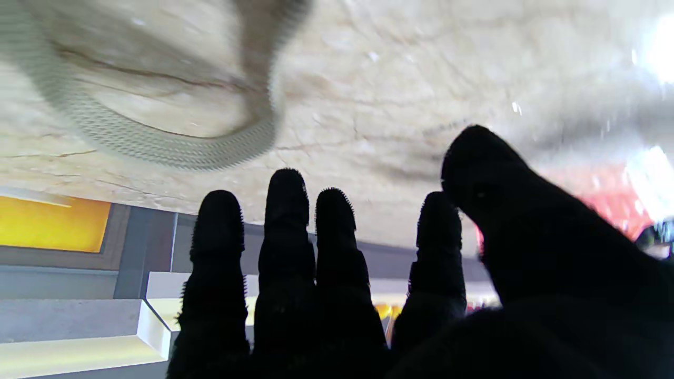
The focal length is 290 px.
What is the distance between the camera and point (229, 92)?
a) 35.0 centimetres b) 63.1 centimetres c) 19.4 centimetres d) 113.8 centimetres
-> c)
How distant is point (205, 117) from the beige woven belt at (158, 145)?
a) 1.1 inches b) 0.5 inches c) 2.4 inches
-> c)
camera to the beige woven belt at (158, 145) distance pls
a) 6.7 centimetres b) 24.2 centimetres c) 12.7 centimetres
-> b)
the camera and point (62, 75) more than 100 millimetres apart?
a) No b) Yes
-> b)
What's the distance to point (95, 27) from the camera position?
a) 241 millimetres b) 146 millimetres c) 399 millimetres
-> b)
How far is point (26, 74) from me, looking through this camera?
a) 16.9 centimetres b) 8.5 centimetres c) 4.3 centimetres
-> a)
